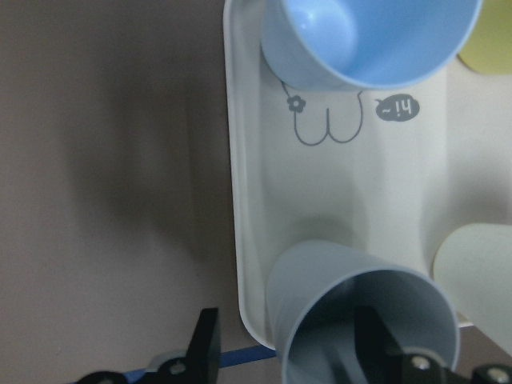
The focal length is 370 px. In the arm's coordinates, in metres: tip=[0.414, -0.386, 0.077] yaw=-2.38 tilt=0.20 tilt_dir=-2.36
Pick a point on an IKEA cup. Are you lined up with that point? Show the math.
IKEA cup: at (321, 44)
Going straight down, the gripper lands at: (286, 325)
Offset right in the picture ≈ 0.037 m
Offset up in the picture ≈ 0.135 m
Picture right, in the arm's axes = (cos(yaw), sin(yaw)) = (cos(-2.38), sin(-2.38)) = (-0.724, -0.690)
Picture up, in the arm's axes = (-sin(yaw), cos(yaw)) = (0.690, -0.724)
Move = offset right × picture right + offset up × picture up = 0.037 × (-0.724, -0.690) + 0.135 × (0.690, -0.724) = (0.066, -0.123) m
New position = tip + move = (0.414, -0.386) + (0.066, -0.123) = (0.480, -0.509) m
Length of the move = √(0.066² + (-0.123)²) = 0.140 m
Lined up (within 0.02 m)? 0.140 ≥ 0.02, so no
